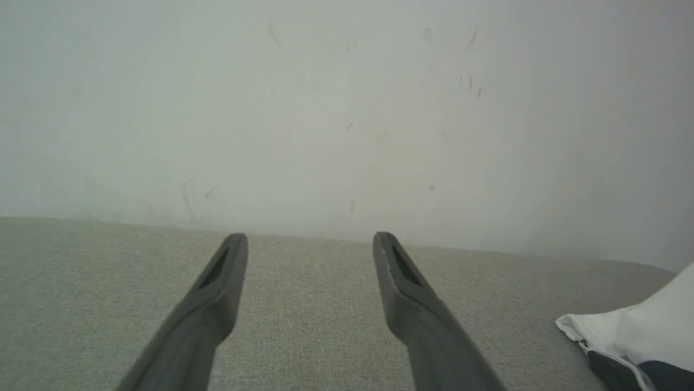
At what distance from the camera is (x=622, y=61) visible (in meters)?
0.49

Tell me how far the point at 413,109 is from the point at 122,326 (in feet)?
1.41

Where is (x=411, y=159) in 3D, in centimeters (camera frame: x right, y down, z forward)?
(10.0, -5.5, 51.8)

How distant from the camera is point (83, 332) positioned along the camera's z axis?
212 millimetres

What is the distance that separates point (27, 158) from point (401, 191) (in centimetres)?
57.8

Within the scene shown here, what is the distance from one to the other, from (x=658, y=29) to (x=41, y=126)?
0.90 m

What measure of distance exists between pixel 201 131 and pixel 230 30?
14.4cm

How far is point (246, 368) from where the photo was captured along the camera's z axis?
209mm

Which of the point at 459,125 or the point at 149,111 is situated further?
the point at 459,125

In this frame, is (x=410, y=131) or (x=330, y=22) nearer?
(x=330, y=22)

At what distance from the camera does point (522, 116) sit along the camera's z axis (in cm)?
50.9

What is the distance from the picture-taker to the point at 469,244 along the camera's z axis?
60.5cm

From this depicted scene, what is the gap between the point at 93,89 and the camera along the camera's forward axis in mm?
408

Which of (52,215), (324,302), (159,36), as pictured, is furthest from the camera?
(52,215)

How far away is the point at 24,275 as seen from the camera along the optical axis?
25.4cm

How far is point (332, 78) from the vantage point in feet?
1.46

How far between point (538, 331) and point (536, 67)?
1.217 feet

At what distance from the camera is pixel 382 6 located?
41.4 cm

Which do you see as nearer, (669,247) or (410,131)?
(410,131)

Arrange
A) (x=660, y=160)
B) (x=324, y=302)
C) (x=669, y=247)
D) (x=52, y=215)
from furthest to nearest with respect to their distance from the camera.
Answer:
(x=669, y=247) > (x=660, y=160) > (x=52, y=215) > (x=324, y=302)

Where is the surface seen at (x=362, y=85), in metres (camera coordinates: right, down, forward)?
(0.021, -0.153, 0.456)

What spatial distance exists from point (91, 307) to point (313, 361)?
178mm

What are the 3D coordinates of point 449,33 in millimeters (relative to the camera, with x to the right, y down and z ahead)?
(136, -216, 440)
